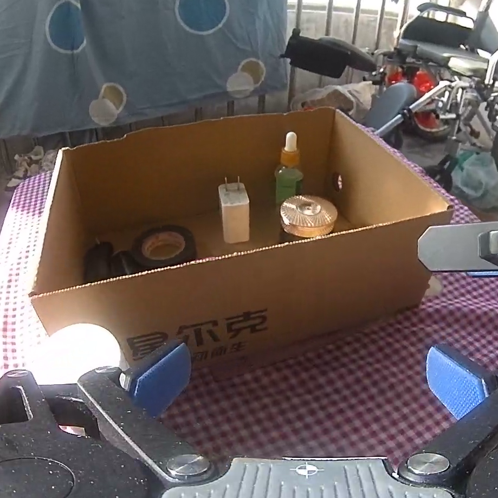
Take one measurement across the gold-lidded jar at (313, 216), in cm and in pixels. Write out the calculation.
Real size ≈ 5.1 cm
Opposite edges: (280, 216), (337, 216)
Apparent size = 337 − 280 = 57 px
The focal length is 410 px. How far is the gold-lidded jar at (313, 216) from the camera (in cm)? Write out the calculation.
Depth = focal length × real size / apparent size = 410 × 5.1 / 57 = 36.7 cm
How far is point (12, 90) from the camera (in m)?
1.071
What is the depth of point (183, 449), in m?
0.065
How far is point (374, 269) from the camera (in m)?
0.283
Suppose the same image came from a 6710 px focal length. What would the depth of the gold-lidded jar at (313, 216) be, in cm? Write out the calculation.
Depth = focal length × real size / apparent size = 6710 × 5.1 / 57 = 600.4 cm
